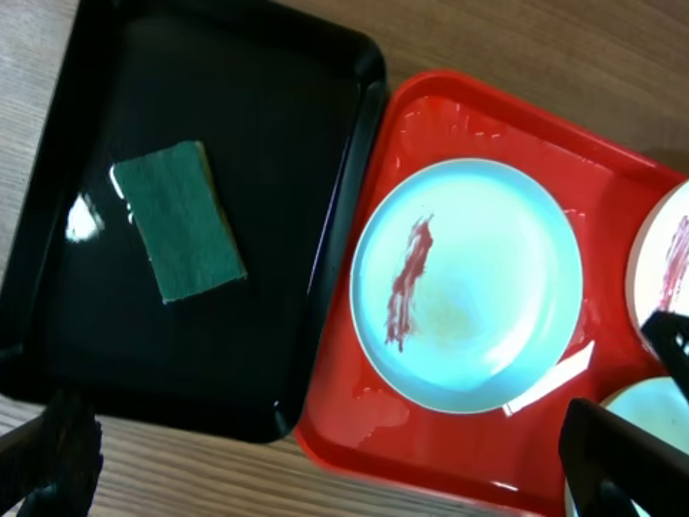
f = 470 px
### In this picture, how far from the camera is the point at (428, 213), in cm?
35 cm

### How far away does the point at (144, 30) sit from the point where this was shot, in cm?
30 cm

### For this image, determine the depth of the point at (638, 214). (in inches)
16 in

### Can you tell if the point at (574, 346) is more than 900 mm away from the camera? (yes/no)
no

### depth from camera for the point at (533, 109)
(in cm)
36 cm

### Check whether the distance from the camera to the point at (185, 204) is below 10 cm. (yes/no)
no

